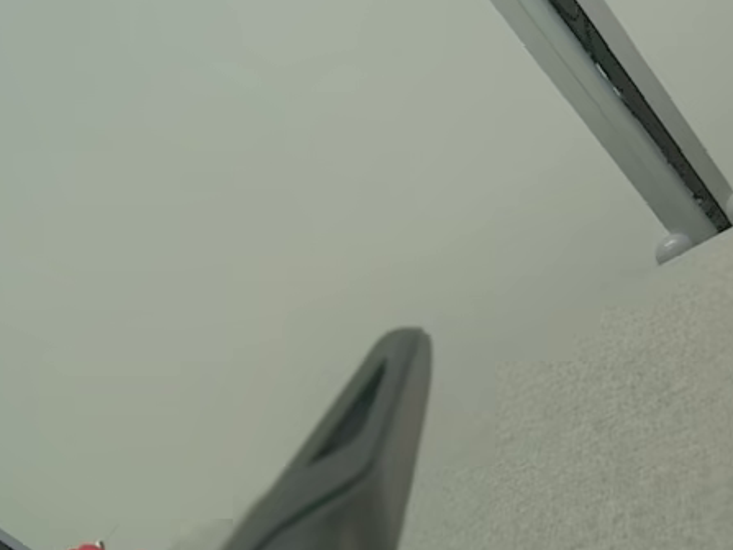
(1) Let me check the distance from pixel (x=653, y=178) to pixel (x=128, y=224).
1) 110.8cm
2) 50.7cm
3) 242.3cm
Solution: 2
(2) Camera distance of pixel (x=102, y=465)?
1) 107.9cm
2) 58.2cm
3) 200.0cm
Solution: 1
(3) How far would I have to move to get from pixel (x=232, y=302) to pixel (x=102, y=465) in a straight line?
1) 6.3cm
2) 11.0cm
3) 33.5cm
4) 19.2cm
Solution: 3
